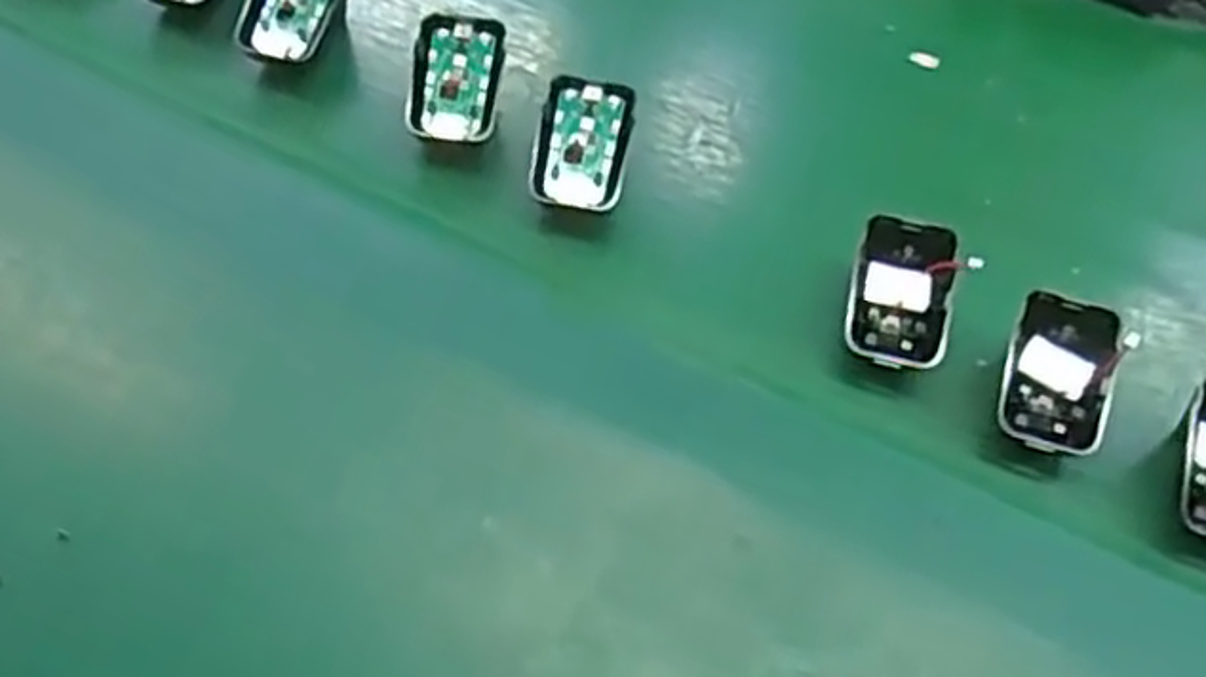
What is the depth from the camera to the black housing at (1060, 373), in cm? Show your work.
Edge pixels: (1080, 301), (1041, 452)
True size across the view ≈ 6.7 cm
Size in the image = √((1080 − 1041)² + (452 − 301)²) = 156 px
Focal length ≈ 1170 px
Distance from the camera = focal length × true size ÷ size in the image = 1170 × 6.7 ÷ 156 = 50.2 cm
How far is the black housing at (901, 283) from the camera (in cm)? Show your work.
Edge pixels: (913, 221), (889, 369)
True size across the view ≈ 6.7 cm
Size in the image = √((913 − 889)² + (369 − 221)²) = 150 px
Distance from the camera = focal length × true size ÷ size in the image = 1170 × 6.7 ÷ 150 = 52.3 cm
